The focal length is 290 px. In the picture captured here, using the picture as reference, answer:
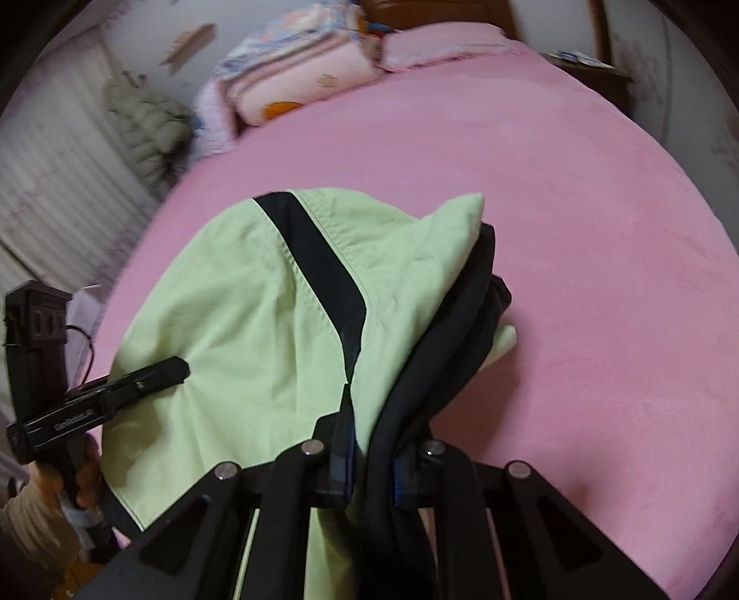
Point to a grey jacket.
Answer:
(148, 124)

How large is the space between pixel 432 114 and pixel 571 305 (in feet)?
1.701

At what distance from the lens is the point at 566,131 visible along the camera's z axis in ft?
1.078

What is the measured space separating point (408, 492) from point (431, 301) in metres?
0.063

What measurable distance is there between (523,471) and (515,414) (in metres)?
0.142

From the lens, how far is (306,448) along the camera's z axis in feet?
0.251

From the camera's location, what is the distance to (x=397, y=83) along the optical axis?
28.43 inches

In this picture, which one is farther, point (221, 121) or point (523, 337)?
point (221, 121)

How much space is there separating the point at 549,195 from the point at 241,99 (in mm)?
1273

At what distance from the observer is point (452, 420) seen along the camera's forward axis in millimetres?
200

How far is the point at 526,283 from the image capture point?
0.765 feet

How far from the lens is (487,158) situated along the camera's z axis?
0.348 metres

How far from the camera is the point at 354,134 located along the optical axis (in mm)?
541

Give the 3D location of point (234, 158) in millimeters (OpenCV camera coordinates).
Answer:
(-492, -578, 821)

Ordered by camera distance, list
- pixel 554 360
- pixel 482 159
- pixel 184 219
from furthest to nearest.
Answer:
pixel 184 219 → pixel 482 159 → pixel 554 360

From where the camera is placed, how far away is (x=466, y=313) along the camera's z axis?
0.101 m

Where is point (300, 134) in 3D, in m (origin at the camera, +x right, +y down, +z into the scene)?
(-0.207, -0.539, 0.685)

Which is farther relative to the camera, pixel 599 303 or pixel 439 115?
pixel 439 115
